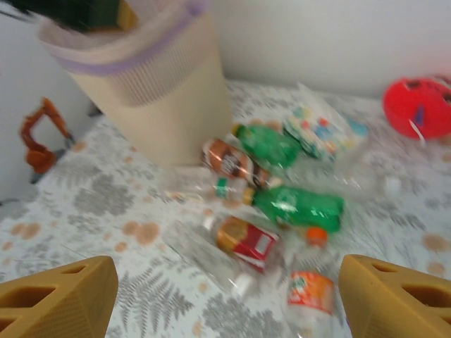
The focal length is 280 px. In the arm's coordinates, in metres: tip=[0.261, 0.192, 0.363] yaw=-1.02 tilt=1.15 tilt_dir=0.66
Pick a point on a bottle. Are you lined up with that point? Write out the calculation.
Bottle: pixel (311, 288)
Spot straight below the gripper: below the image
Offset right in the image ≈ 0.039 m
Offset up in the image ≈ 0.068 m
Image right, in the arm's axes = (cos(yaw), sin(yaw)) = (cos(-1.02), sin(-1.02)) = (0.523, -0.852)
Image up, in the arm's axes = (-sin(yaw), cos(yaw)) = (0.852, 0.523)
Move = offset right × image right + offset up × image up = 0.039 × (0.523, -0.852) + 0.068 × (0.852, 0.523) = (0.078, 0.002) m
Target = tip + move = (0.261, 0.192) + (0.078, 0.002) = (0.339, 0.194) m
Length of the move = √(0.078² + 0.002²) = 0.078 m
Lined up (within 0.02 m)? 0.078 ≥ 0.02, so no
